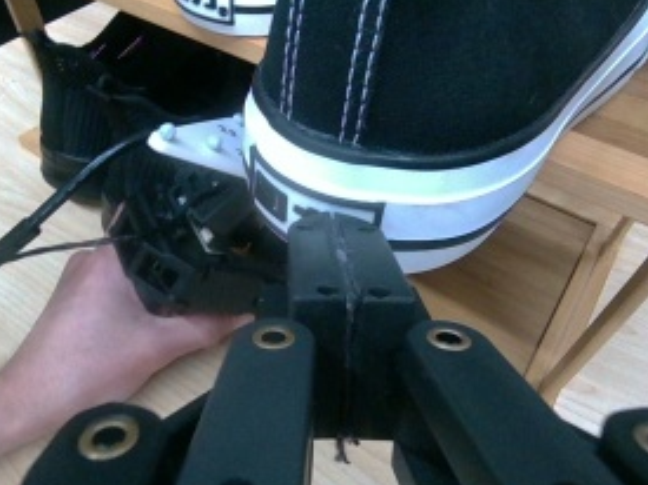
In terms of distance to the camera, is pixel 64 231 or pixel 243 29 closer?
pixel 243 29

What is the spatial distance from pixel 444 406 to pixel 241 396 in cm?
2.4

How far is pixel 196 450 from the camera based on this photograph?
0.052 m

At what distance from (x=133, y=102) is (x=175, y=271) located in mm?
104

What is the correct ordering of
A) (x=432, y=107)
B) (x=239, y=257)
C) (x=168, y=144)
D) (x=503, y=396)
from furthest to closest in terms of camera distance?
(x=239, y=257) → (x=168, y=144) → (x=432, y=107) → (x=503, y=396)

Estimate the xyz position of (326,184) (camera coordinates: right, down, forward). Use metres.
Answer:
(0.000, -0.016, 0.141)

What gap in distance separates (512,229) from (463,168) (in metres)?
0.286

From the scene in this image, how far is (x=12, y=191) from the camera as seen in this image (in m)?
0.402

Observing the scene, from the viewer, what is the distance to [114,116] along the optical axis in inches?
11.06

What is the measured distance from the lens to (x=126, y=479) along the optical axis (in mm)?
50

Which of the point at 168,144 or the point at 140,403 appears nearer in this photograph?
the point at 168,144

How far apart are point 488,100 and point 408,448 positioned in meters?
0.089

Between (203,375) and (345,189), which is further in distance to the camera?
(203,375)

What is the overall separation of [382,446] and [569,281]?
0.182 metres

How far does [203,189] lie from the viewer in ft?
0.802

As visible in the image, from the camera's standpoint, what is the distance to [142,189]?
0.254 metres

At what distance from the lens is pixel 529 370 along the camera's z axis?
32.3 centimetres

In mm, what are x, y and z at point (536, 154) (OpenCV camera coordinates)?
(58, -25, 147)

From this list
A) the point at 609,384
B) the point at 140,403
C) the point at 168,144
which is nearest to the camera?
the point at 168,144

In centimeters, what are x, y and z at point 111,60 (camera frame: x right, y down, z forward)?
(-16.6, -14.3, 38.5)

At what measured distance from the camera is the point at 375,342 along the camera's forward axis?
8.1cm

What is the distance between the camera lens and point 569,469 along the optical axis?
52 mm

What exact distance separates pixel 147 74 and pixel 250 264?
6.79 inches
